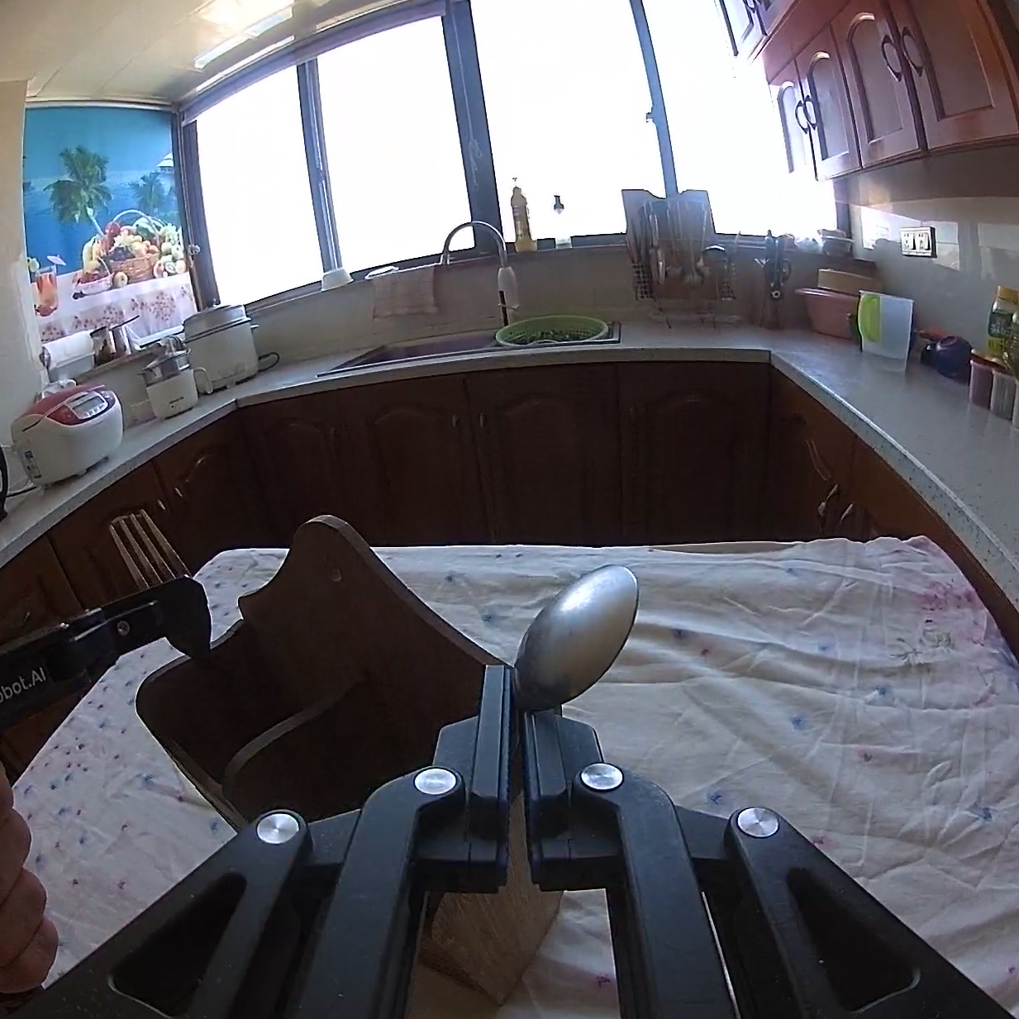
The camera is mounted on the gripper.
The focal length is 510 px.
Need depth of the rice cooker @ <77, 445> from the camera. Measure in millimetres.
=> 843 millimetres
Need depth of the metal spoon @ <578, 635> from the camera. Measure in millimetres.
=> 104 millimetres
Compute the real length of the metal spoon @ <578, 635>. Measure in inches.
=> 1.5 inches
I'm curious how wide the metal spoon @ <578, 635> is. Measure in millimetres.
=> 19 millimetres
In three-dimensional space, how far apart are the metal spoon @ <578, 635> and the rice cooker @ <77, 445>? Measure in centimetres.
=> 127.6 centimetres
